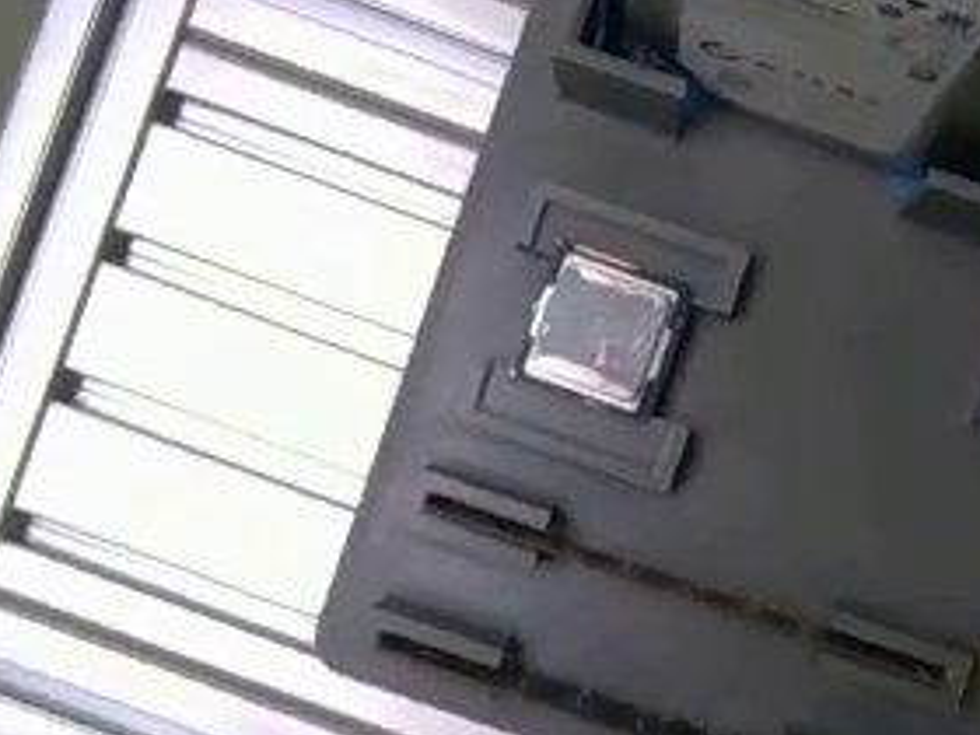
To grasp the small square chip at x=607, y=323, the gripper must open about 35 millimetres.
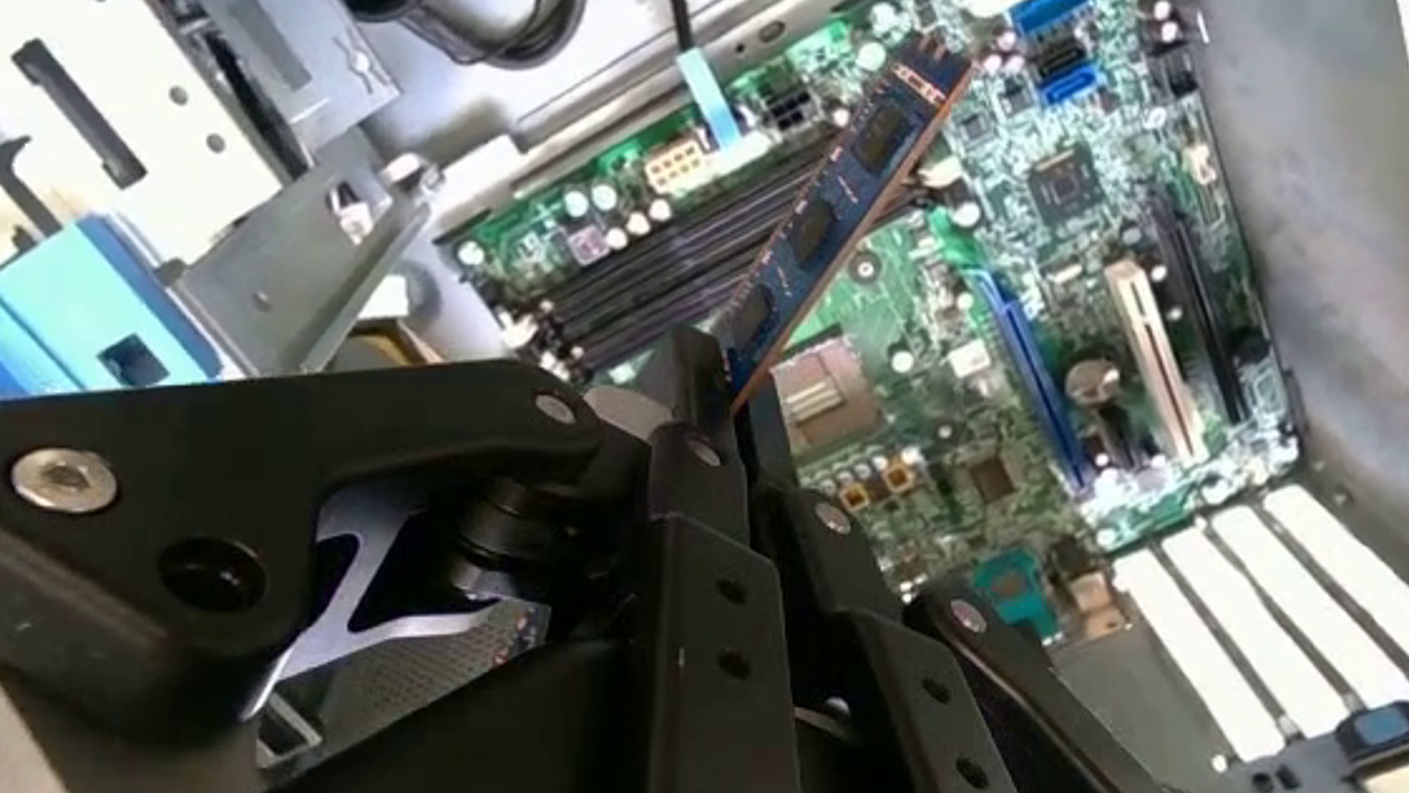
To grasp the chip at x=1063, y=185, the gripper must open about 21 millimetres.
